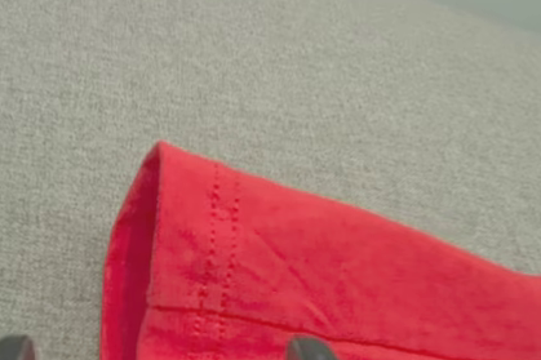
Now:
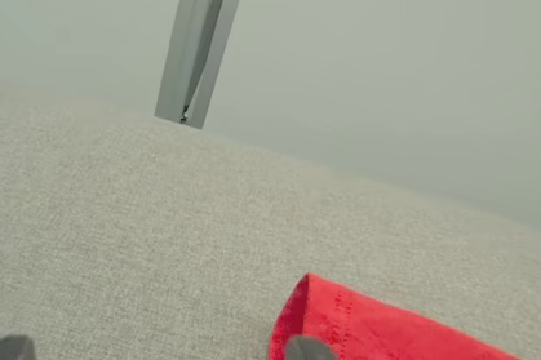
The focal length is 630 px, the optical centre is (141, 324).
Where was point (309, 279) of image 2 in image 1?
[163, 154]
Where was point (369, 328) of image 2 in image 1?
[266, 244]
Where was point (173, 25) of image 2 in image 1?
out of view
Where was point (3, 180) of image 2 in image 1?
out of view
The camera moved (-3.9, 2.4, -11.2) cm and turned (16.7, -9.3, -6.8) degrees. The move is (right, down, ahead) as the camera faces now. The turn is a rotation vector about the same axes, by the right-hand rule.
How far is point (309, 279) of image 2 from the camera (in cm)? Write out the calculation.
Match in image 1: (163, 154)
Lens distortion: small
Corrected for the turn = (163, 154) rotated by (-16.7, 9.3, 6.8) degrees = (274, 350)
Disparity in y = 350 − 279 = 71 px
Pixels from centre = 350 − 324 = 26 px
Depth = (focal length × move down − pixels from centre × move ahead) ÷ disparity = (630 × 2.4 − 26 × (-11.2)) ÷ 71 = (1512 − (-291.2)) ÷ 71 = 1803.2 ÷ 71 = 25.4 cm
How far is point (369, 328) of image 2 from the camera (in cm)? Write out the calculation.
Match in image 1: (266, 244)
Lens distortion: small
Corrected for the turn = (266, 244) rotated by (-16.7, 9.3, 6.8) degrees = (377, 452)
Disparity in y = 452 − 328 = 124 px
Pixels from centre = 452 − 324 = 128 px
Depth = (focal length × move down − pixels from centre × move ahead) ÷ disparity = (630 × 2.4 − 128 × (-11.2)) ÷ 124 = (1512 − (-1433.6)) ÷ 124 = 2945.6 ÷ 124 = 23.8 cm
